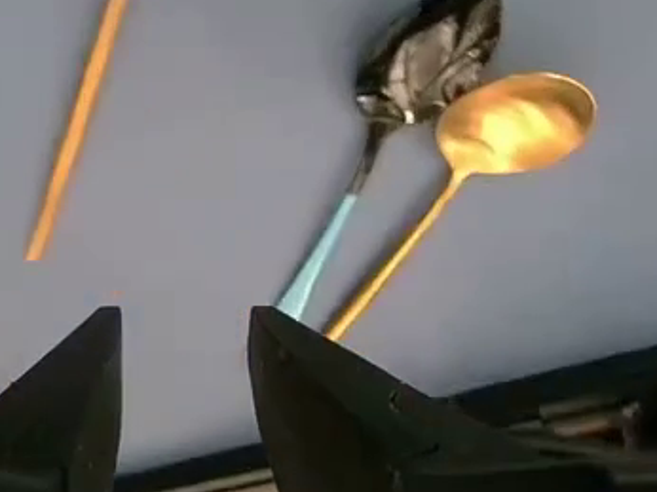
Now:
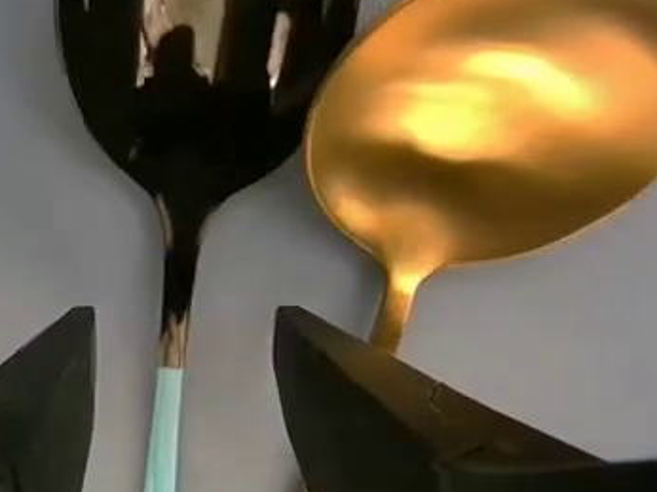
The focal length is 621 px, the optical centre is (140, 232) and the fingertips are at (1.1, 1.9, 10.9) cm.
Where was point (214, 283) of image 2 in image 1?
[385, 158]
